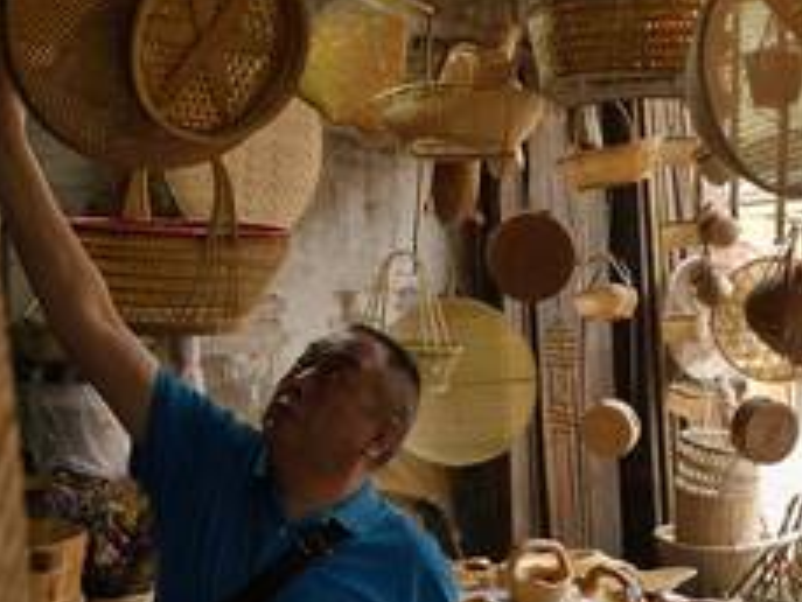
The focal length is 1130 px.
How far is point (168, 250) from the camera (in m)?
1.977
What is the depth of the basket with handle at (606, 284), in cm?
500.4
